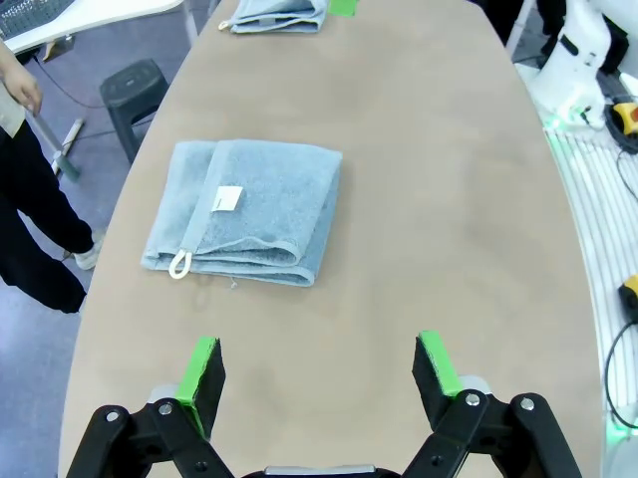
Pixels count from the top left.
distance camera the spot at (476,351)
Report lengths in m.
It's 0.330 m away.
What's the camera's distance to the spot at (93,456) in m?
It's about 0.065 m away.
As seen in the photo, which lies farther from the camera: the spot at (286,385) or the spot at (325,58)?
It's the spot at (325,58).
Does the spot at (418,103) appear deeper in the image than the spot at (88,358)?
yes
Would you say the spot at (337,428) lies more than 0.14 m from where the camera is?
yes
